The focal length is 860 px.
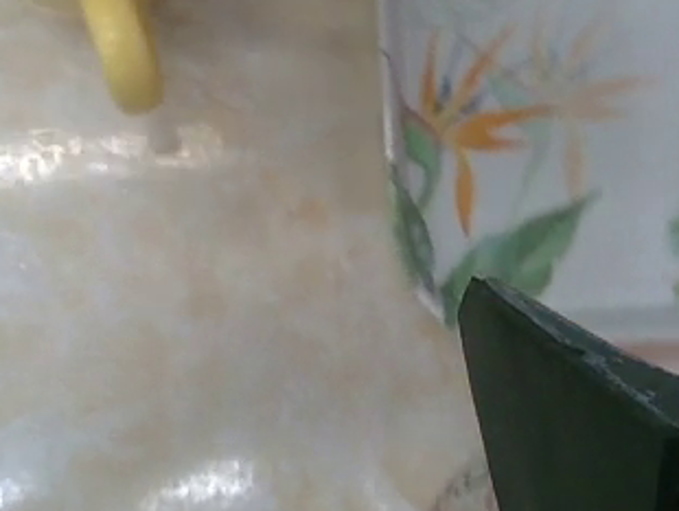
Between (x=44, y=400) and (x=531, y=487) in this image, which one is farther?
(x=44, y=400)

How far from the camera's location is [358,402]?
0.322 metres

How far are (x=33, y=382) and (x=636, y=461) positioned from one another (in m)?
0.255

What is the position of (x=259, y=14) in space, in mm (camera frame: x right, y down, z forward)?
(-30, -89, 312)

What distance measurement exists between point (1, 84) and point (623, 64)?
23.0 centimetres

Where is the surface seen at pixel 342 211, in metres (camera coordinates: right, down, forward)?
(0.001, -0.017, 0.319)

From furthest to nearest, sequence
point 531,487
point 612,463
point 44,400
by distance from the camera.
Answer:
point 44,400 > point 531,487 > point 612,463

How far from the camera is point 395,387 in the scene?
1.063 feet

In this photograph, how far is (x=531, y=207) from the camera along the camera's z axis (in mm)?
324

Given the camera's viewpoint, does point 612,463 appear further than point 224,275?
No

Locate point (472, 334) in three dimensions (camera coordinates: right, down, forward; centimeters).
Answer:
(2.2, 1.3, 15.0)

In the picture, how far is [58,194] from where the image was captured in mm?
304

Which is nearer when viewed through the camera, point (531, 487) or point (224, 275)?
point (531, 487)

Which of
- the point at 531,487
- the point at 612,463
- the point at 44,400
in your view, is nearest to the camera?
the point at 612,463

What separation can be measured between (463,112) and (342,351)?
0.322ft

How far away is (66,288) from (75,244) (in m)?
0.016

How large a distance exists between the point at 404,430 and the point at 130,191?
0.436 feet

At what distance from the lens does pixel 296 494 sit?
1.050 feet

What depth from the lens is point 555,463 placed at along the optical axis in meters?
0.114

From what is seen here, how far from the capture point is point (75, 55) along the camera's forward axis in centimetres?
30.3

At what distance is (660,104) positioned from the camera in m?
0.329

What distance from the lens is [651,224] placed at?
0.330 meters

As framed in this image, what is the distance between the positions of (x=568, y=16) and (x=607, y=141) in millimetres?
49
